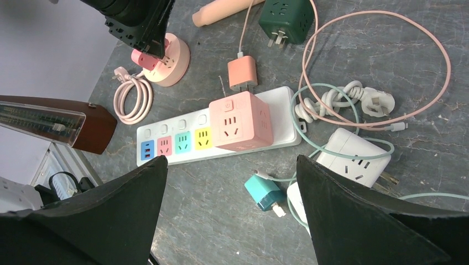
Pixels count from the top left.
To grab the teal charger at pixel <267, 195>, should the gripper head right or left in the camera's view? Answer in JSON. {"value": "right"}
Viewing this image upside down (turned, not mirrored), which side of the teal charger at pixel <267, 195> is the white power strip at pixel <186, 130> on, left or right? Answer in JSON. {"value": "right"}
